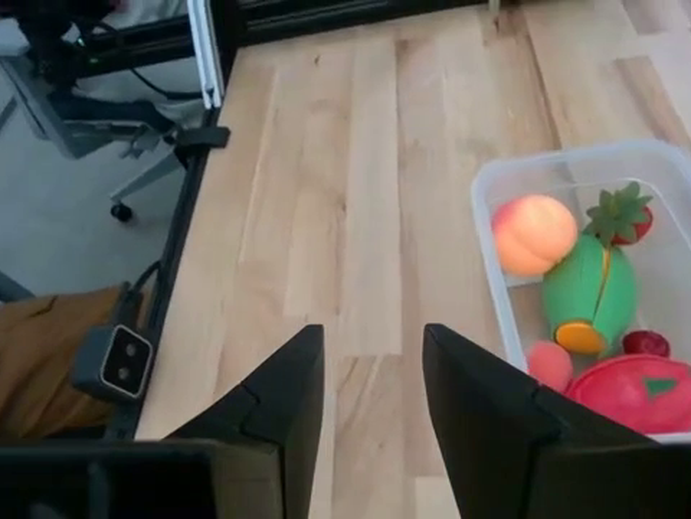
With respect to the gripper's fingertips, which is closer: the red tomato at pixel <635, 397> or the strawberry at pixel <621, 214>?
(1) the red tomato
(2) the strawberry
(1) the red tomato
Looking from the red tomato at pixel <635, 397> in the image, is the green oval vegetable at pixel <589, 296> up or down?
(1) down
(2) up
(2) up
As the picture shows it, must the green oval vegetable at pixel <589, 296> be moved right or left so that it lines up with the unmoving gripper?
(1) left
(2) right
(1) left
